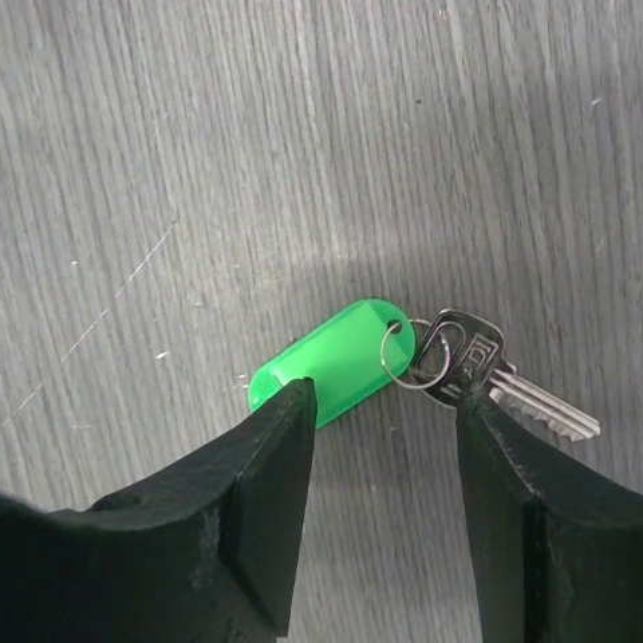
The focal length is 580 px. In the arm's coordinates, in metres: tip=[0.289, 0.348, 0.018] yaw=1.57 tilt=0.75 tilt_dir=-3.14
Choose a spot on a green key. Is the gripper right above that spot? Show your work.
Green key: at (344, 355)
Where the gripper would land: (383, 394)
Offset right in the image ~ -0.010 m
Offset up in the image ~ 0.012 m
Image right, in the arm's axes = (cos(yaw), sin(yaw)) = (cos(1.57), sin(1.57)) = (0.001, 1.000)
Image up, in the arm's axes = (-sin(yaw), cos(yaw)) = (-1.000, 0.001)
Move = offset right * image right + offset up * image up = -0.010 * (0.001, 1.000) + 0.012 * (-1.000, 0.001) = (-0.012, -0.010) m
New position = tip + move = (0.289, 0.348) + (-0.012, -0.010) = (0.277, 0.338) m
Length of the move = sqrt((-0.012)**2 + (-0.010)**2) = 0.016 m
Lined up (within 0.02 m)? 0.016 < 0.02, so yes
